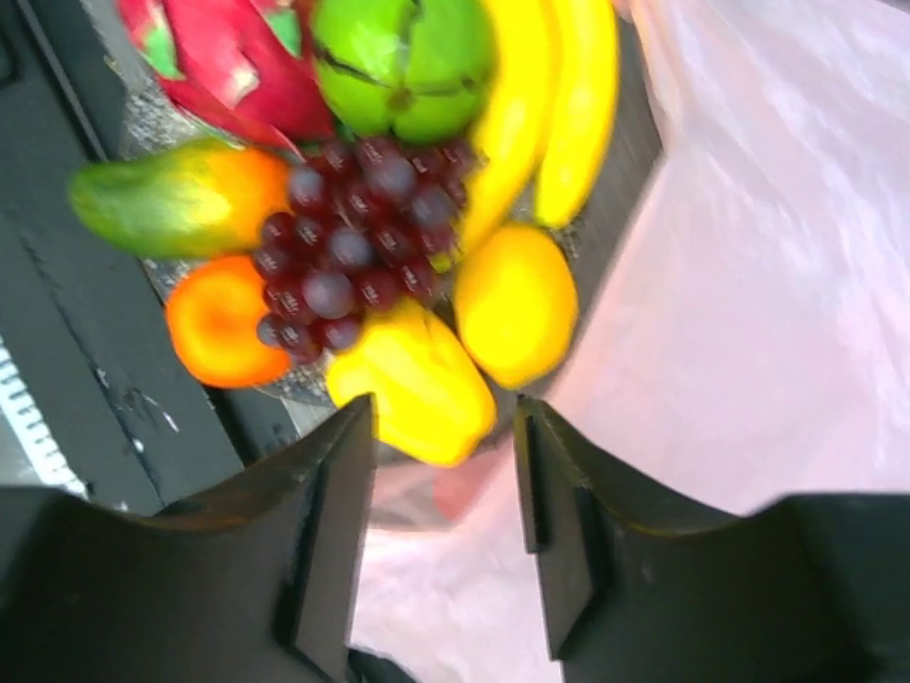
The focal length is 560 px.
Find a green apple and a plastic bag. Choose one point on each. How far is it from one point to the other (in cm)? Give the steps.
Green apple: pixel (403, 64), depth ≈ 22.4 cm
Plastic bag: pixel (737, 366), depth ≈ 24.1 cm
Gap in the image plane ≈ 18.9 cm
Depth gap = 24.1 - 22.4 = 1.7 cm
Total distance = √(gap in the image plane² + depth gap²) = √(18.9² + 1.7²) = 19.0 cm
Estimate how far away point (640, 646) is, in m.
0.061
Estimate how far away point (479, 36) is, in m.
0.237
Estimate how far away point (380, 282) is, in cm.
24.2
